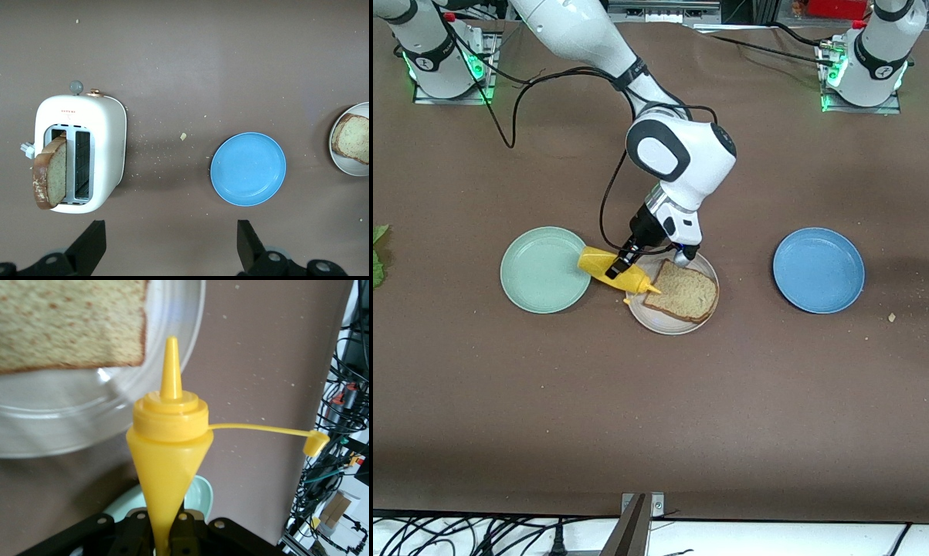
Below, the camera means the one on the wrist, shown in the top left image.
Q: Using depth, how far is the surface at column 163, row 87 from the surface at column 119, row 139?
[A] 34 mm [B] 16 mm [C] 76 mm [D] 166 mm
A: D
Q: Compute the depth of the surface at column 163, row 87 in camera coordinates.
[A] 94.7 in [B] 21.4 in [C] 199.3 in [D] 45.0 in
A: B
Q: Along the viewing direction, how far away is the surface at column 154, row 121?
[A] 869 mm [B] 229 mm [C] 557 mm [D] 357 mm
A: C
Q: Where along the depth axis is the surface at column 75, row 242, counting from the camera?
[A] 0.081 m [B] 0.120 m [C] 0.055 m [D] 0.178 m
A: B
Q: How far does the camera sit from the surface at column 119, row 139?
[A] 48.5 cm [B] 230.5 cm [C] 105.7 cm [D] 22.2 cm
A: A
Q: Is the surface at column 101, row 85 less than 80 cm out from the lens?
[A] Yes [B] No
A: A
